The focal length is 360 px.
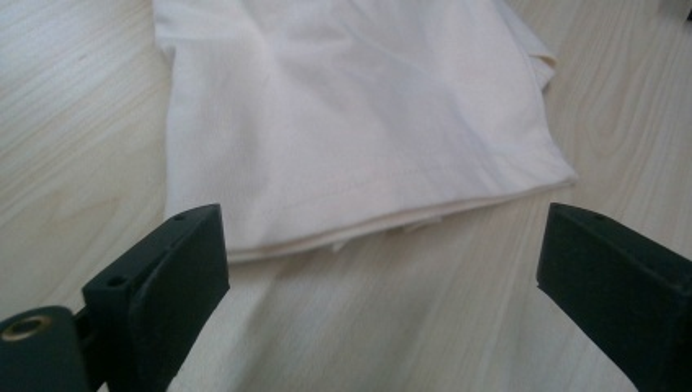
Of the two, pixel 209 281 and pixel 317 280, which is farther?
pixel 317 280

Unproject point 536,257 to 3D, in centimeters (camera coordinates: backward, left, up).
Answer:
(-14.2, -7.6, -2.4)

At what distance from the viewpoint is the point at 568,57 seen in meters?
0.199

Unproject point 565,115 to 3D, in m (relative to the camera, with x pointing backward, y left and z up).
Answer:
(-0.179, -0.111, 0.041)

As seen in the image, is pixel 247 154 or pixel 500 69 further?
pixel 500 69

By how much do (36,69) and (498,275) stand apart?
230 mm

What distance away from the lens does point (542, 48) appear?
18.6 cm

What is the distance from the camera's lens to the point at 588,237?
77 millimetres

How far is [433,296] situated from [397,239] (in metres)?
0.025

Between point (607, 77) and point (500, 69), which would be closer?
point (500, 69)

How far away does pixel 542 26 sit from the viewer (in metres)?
0.211

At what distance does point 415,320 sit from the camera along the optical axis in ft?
0.420

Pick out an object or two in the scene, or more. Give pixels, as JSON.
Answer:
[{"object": "cloth", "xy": [351, 123]}]

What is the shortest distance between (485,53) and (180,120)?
0.481 ft

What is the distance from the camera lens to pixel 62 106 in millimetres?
161

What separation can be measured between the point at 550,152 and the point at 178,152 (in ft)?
0.532

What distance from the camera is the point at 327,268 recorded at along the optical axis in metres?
0.135

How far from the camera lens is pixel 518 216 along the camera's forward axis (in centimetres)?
15.0
